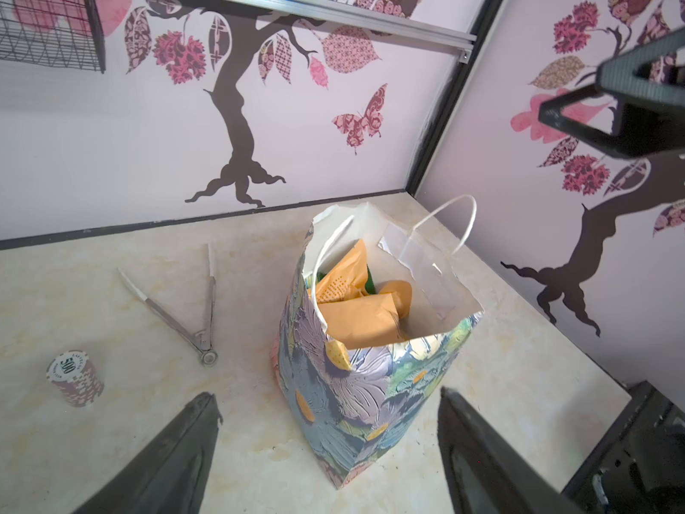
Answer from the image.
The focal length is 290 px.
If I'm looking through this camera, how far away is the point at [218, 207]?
Approx. 70.2 cm

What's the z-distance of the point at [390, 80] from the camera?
Approx. 75.3 cm

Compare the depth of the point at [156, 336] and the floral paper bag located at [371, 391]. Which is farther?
The point at [156, 336]

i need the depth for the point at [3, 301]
Approx. 41.6 cm

